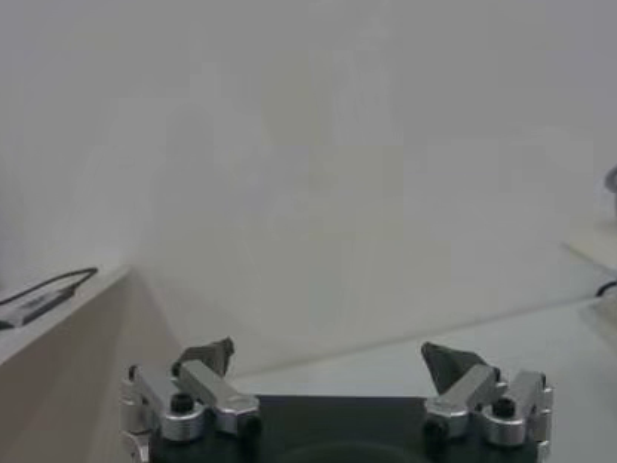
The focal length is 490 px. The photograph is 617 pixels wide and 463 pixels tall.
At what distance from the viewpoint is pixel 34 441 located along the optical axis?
75.9cm

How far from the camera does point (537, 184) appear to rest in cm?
63.0

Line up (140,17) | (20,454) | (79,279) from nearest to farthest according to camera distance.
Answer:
(79,279), (140,17), (20,454)

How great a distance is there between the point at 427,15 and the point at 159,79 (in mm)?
350

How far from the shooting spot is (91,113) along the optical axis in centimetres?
65.0

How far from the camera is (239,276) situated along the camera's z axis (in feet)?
2.238

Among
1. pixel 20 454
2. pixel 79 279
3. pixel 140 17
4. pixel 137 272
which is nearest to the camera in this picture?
pixel 79 279

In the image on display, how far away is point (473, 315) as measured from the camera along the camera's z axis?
67.0cm

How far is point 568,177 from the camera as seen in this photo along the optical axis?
62.5cm

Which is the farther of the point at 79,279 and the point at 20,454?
the point at 20,454

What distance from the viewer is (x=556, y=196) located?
631 mm

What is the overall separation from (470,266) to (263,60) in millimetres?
385

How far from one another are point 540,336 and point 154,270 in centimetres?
51.5

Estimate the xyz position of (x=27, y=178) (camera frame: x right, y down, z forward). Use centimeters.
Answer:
(-39.0, -7.3, 67.4)

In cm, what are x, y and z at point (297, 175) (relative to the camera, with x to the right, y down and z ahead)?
(-1.5, -7.4, 64.8)

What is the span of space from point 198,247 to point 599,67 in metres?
0.566

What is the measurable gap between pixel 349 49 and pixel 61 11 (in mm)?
375

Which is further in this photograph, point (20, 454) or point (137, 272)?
point (20, 454)

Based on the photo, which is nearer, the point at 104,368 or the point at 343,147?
the point at 343,147

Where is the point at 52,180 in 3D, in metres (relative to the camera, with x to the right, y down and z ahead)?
(-0.354, -0.071, 0.672)

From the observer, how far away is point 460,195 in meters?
0.640

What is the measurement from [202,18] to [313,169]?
0.237m

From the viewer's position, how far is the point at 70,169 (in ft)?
2.189
